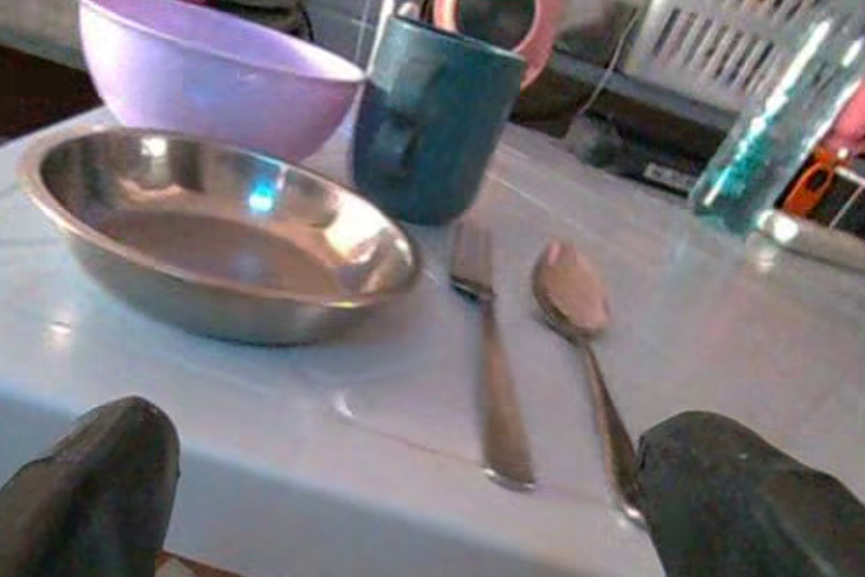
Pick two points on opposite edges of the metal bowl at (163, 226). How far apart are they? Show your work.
True span ≈ 11.9 cm
Edge pixels: (28, 193), (408, 288)
Span in the image = √((408 − 28)² + (288 − 193)²) = 392 px
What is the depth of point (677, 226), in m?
0.602
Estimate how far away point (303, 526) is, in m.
0.177
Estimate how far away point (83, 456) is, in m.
0.078
